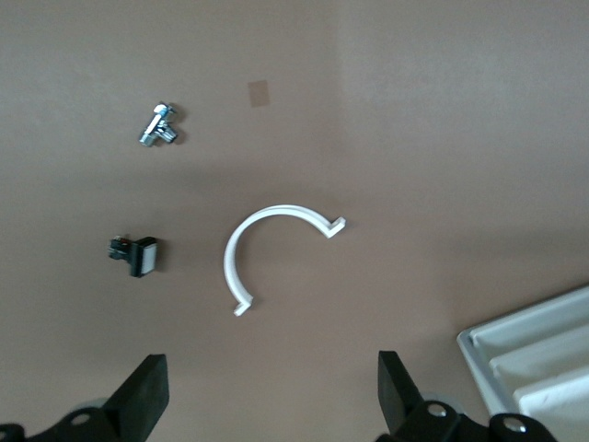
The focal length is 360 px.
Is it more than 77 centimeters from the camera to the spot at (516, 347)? nope
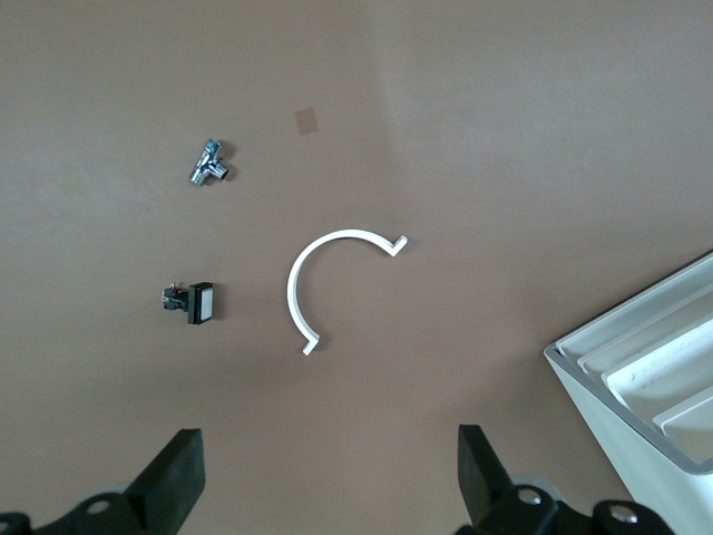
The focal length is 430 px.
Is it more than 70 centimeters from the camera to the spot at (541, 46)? nope
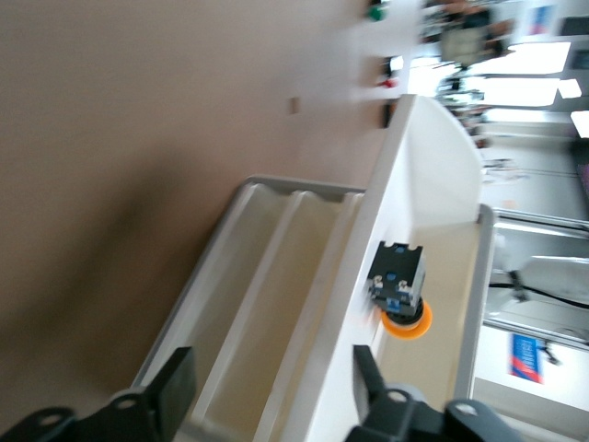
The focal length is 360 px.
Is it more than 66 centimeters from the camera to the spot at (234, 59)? nope
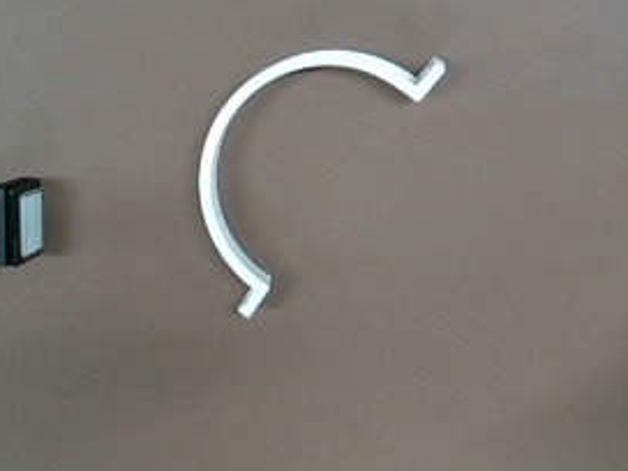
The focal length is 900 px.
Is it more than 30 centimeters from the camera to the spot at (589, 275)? yep
